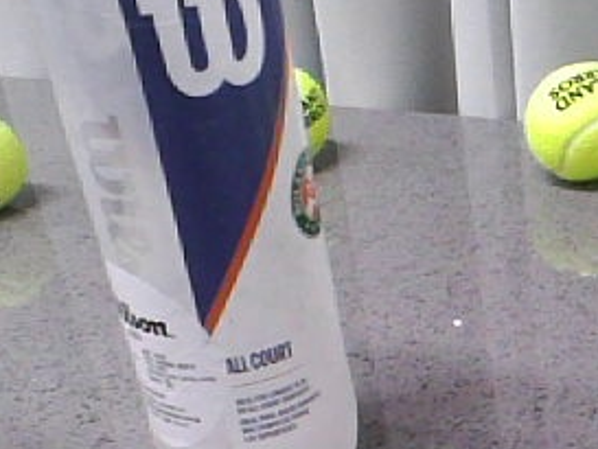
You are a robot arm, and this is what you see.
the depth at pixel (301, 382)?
Approx. 0.362 meters
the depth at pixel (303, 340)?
Approx. 0.359 meters
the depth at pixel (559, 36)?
Approx. 0.700 meters
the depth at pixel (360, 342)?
Approx. 0.492 meters
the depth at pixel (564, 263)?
Approx. 0.528 meters
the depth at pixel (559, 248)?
Approx. 0.546 meters
